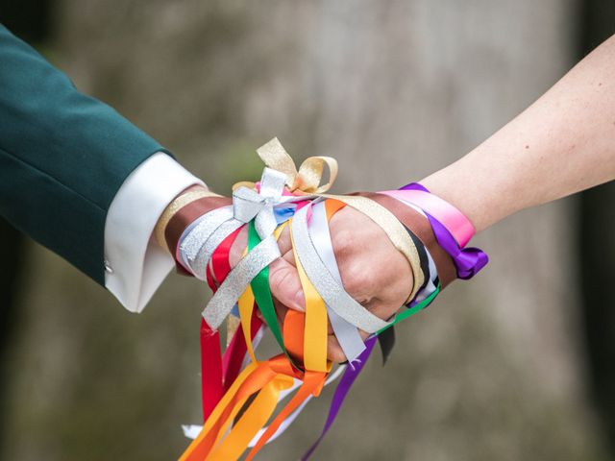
If you measured the white shirt cuff at column 137, row 230 with a tape, what would you get along its longest side in metres? Roughly is fine. Answer: 0.10
How far away does the white shirt cuff at column 137, row 230 sit from the point where this was shot in metres? Roughly is fine. Answer: 0.69
